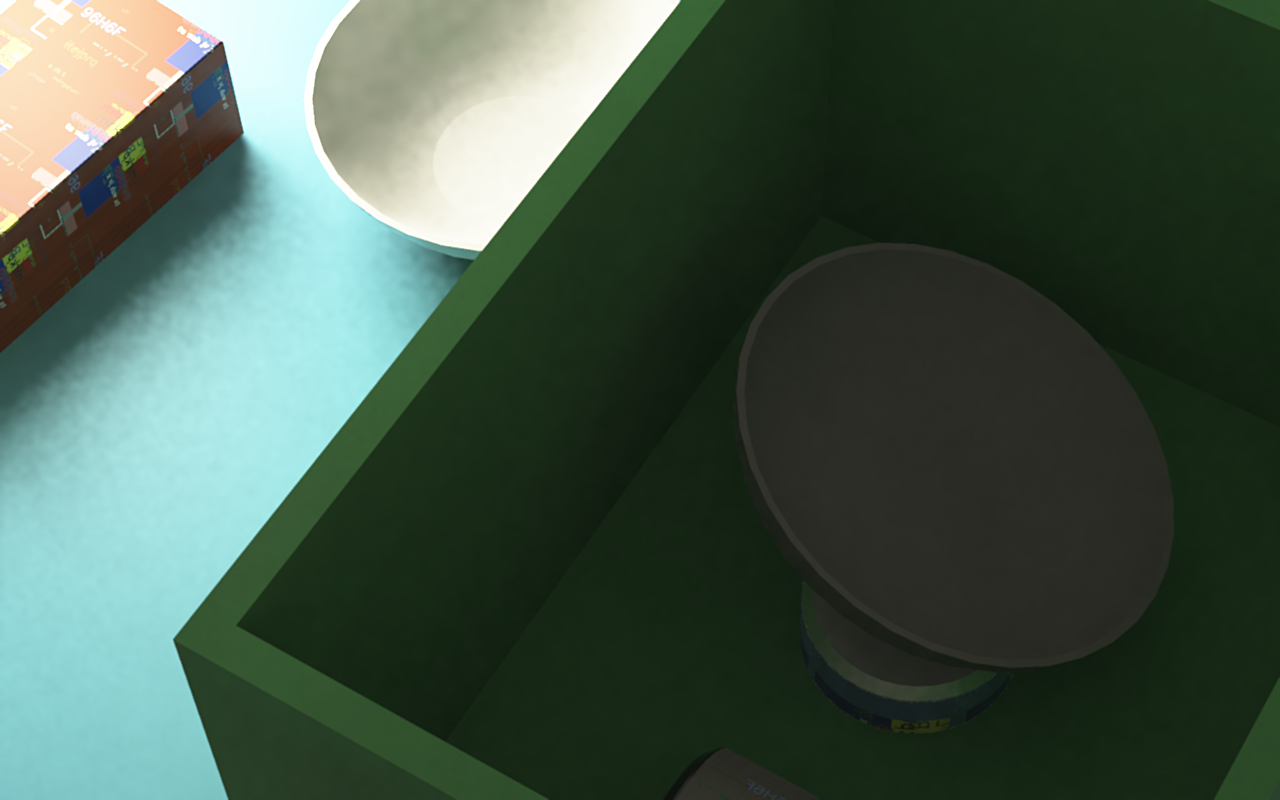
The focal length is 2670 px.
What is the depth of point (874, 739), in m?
1.010
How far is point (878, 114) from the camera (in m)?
1.074
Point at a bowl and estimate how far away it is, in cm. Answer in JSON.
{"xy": [951, 459], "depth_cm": 102.5}
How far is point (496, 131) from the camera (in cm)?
117.8
